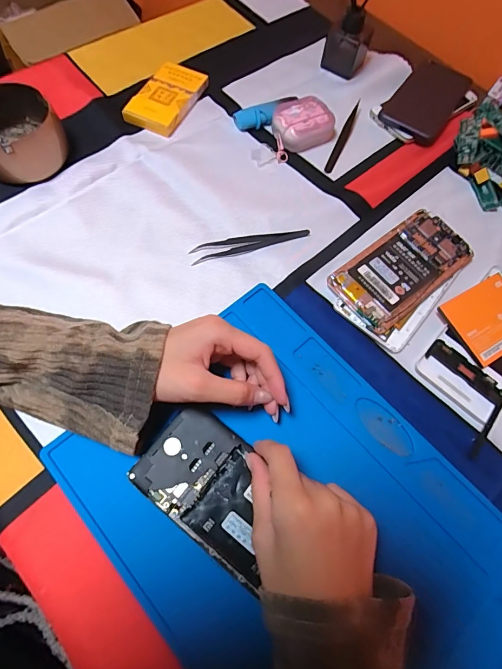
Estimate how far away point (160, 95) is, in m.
0.44
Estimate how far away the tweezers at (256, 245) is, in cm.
36.9
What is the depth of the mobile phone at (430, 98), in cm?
46.3
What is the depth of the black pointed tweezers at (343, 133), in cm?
44.1
